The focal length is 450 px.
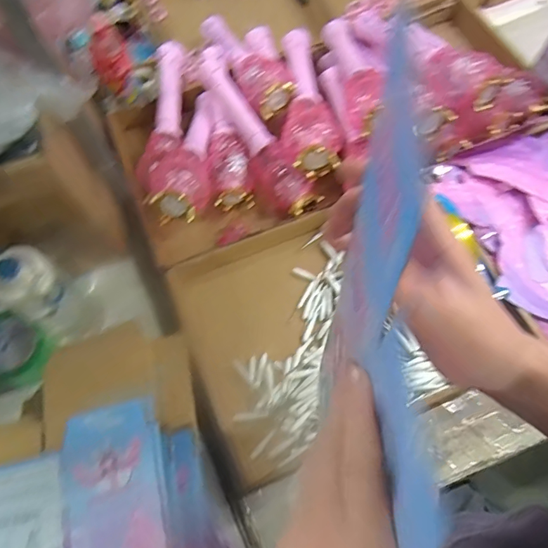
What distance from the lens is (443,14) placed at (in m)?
0.965

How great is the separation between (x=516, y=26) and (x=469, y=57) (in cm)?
44.5

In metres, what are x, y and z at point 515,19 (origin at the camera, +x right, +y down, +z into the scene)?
(0.564, -0.595, 1.061)

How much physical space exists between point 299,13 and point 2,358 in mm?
923

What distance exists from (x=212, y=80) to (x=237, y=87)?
0.045 metres

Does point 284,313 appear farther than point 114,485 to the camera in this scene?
Yes

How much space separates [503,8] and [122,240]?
3.316 feet

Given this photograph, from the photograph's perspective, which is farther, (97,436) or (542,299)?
(542,299)

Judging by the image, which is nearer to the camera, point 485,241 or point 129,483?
point 129,483

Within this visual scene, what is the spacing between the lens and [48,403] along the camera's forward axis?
473 mm

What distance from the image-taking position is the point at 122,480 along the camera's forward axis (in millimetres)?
435

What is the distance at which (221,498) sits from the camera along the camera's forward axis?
2.043 ft

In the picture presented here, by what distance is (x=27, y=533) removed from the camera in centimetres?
41.6

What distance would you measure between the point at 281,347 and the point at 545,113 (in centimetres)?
63.8

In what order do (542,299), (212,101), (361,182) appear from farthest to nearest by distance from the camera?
(212,101), (361,182), (542,299)

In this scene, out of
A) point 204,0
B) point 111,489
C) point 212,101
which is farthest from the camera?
point 204,0

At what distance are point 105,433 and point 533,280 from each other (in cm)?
63.1

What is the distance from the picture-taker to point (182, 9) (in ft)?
3.472

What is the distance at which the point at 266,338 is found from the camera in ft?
2.515

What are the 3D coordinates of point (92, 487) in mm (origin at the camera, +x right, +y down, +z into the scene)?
(-173, 204, 433)

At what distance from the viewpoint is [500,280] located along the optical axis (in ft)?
2.243

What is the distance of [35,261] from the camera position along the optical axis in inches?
22.59

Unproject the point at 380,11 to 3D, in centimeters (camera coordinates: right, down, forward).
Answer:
(23.9, -58.7, 101.3)
